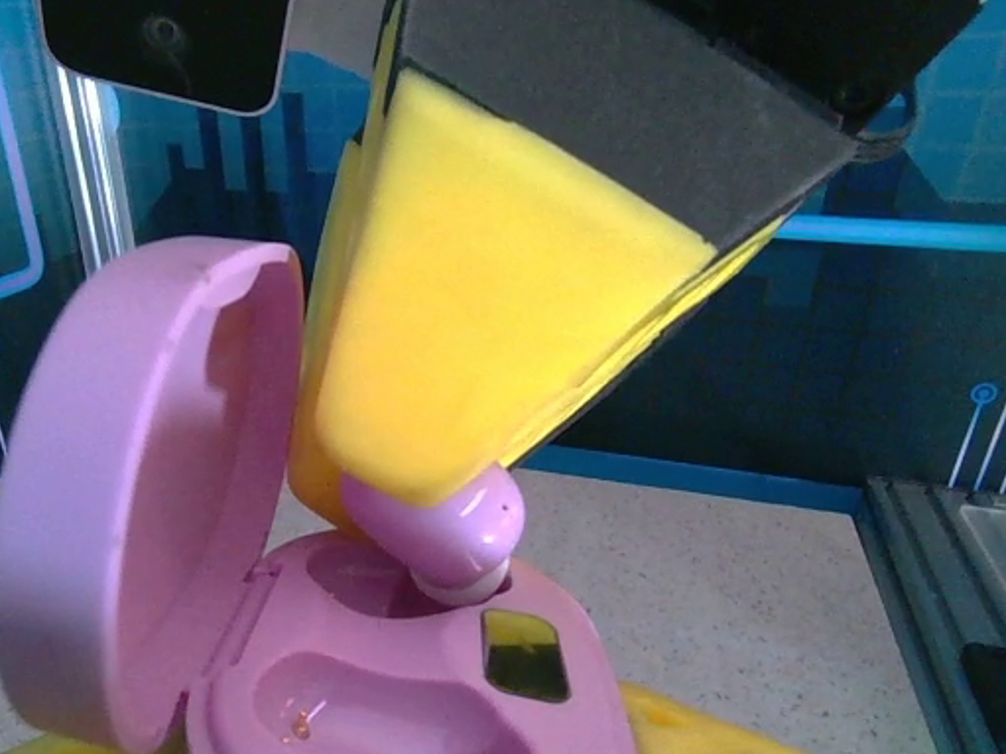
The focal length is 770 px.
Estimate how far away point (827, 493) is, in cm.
65.4
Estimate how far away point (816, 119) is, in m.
0.09
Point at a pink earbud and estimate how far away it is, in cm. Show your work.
Position in the image: (451, 536)
Opposite edges: (375, 542), (523, 533)
Apparent size = sqrt((523 - 375)^2 + (542 - 533)^2) = 148 px
True size ≈ 1.6 cm
Distance from the camera = focal length * true size / apparent size = 770 * 1.6 / 148 = 8.3 cm
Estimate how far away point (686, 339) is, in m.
0.65
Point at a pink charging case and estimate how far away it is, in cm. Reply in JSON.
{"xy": [422, 753], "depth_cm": 6.6}
